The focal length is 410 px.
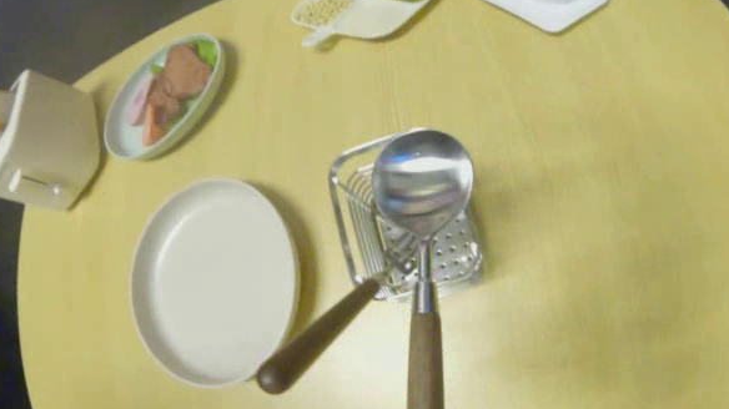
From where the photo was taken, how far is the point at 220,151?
1.503ft

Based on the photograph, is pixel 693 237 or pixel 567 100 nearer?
pixel 693 237

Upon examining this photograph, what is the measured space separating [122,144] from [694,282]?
70.0cm

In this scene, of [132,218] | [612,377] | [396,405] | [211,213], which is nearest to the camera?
[612,377]

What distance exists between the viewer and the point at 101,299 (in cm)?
46.5

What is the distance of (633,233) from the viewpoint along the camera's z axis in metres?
0.278

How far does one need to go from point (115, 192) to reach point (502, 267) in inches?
20.56

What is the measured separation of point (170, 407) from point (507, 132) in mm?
479

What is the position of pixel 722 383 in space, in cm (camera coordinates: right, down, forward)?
(28.7, 15.3, 20.4)

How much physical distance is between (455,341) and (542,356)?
71mm

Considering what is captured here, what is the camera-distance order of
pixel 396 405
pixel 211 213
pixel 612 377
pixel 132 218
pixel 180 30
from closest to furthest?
1. pixel 612 377
2. pixel 396 405
3. pixel 211 213
4. pixel 132 218
5. pixel 180 30

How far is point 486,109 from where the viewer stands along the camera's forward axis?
1.205 ft

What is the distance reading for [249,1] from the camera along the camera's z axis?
0.577 metres

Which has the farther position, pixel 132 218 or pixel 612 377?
pixel 132 218

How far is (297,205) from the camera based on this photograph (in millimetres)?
393

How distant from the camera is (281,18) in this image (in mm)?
524

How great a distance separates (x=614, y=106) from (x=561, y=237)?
0.534 ft

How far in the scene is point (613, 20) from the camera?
366 mm

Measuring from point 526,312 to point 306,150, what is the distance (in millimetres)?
274

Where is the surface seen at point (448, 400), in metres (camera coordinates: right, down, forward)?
(0.063, 0.175, 0.279)

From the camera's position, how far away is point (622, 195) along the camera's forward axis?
293 millimetres

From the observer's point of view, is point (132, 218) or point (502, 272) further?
point (132, 218)

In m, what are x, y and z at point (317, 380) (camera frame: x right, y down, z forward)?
(-0.045, 0.171, 0.321)
